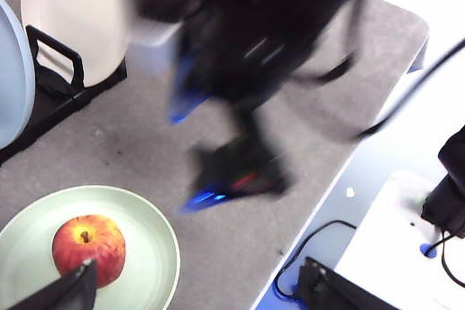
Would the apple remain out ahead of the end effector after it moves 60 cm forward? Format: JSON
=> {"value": false}
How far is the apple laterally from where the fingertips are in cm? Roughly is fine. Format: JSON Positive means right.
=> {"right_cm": -11}
